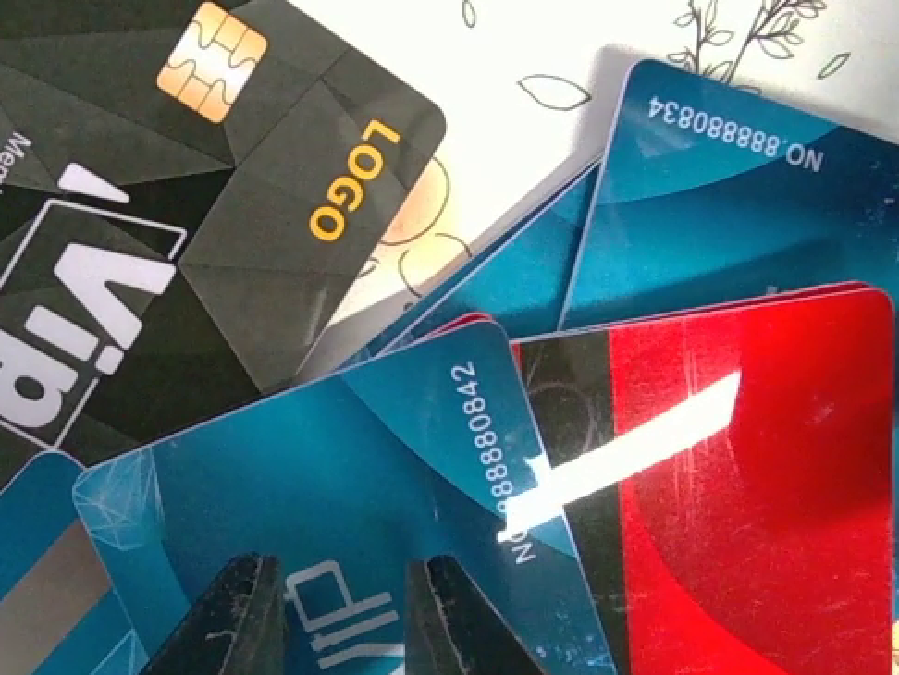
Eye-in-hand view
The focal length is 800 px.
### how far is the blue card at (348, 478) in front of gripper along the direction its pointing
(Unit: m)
about 0.006 m

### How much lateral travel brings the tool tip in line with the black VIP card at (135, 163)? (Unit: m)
left 0.024 m

